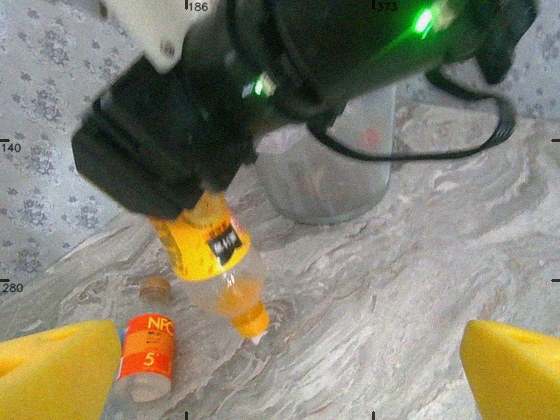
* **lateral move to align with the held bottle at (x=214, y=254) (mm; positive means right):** -49
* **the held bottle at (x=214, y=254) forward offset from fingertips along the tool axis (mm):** 127
